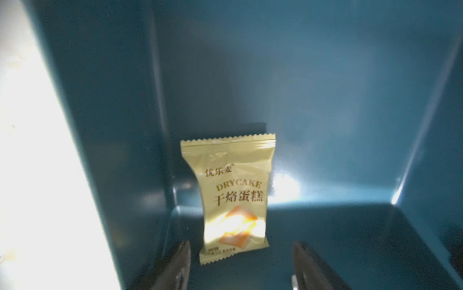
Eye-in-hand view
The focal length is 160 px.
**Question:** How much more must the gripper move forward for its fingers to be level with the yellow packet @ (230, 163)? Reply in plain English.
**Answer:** The fingertips would come level with the yellow packet @ (230, 163) after a forward move of 0.03 m.

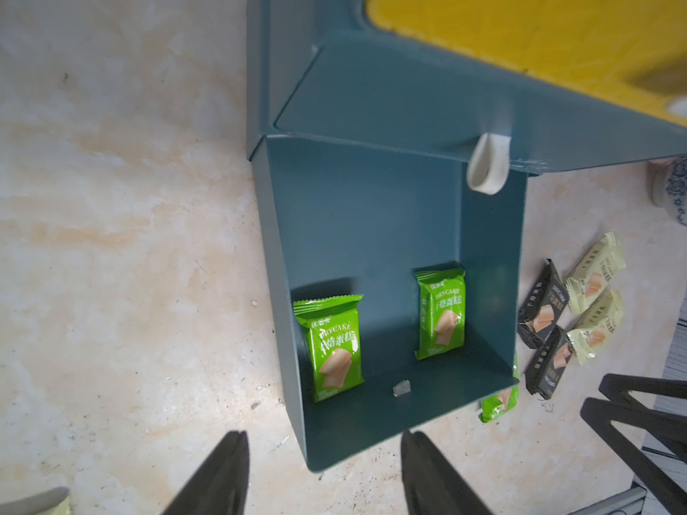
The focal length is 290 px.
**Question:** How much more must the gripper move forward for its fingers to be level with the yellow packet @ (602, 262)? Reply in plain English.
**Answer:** The fingertips would come level with the yellow packet @ (602, 262) after a forward move of 0.25 m.

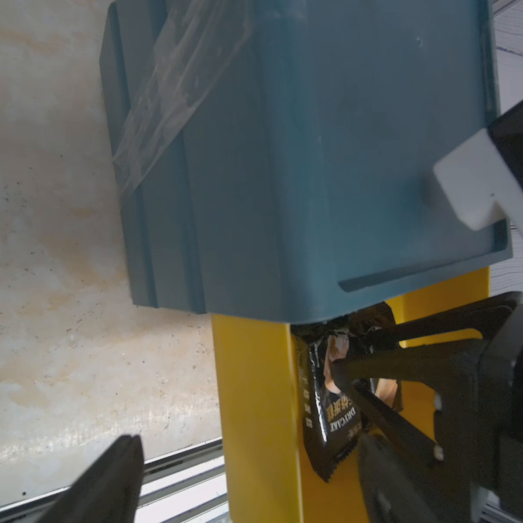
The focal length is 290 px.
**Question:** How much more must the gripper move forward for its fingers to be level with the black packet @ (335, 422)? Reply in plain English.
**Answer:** The fingertips would come level with the black packet @ (335, 422) after a forward move of 0.05 m.

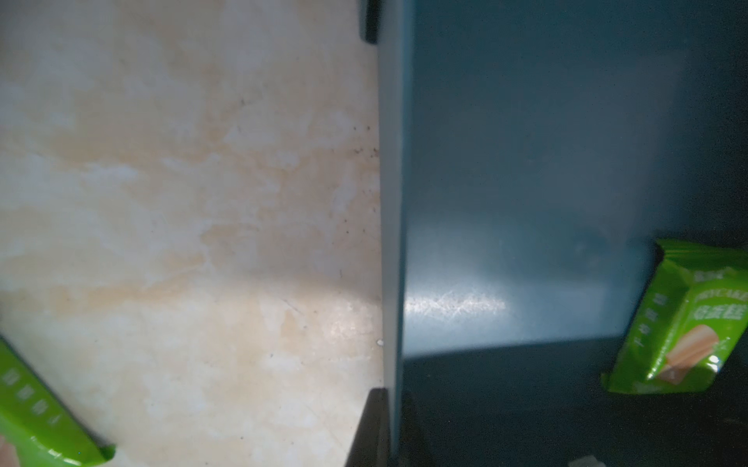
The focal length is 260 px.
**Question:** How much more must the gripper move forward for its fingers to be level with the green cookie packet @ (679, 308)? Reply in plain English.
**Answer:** The fingertips would come level with the green cookie packet @ (679, 308) after a forward move of 0.03 m.

